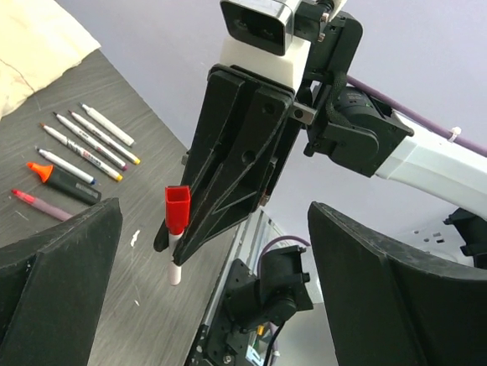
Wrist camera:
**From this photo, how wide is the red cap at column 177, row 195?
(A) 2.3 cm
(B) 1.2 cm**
B

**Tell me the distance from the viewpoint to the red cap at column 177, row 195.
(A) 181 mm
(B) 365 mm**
A

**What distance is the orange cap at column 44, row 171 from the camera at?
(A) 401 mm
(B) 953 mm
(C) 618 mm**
A

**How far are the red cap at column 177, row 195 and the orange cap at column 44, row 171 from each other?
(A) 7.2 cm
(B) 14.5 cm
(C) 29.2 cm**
C

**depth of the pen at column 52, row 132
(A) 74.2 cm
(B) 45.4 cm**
B

